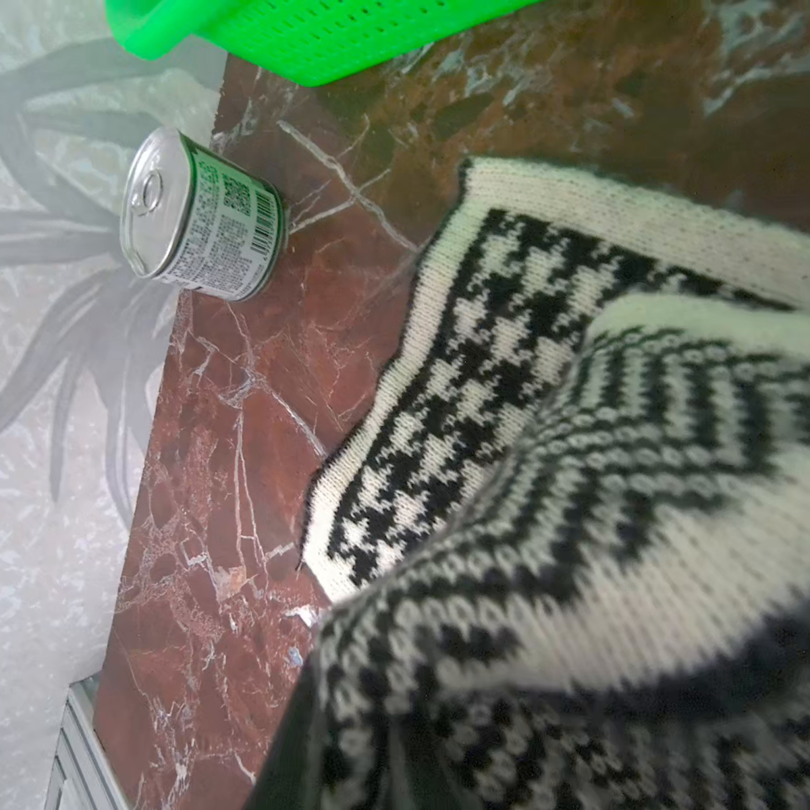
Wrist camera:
The tin can relative to the end effector axis, up/down, as seen from the wrist camera? Round it.
=> 7 cm up.
What's the distance from my viewpoint to the tin can? Round it.
=> About 23 cm.
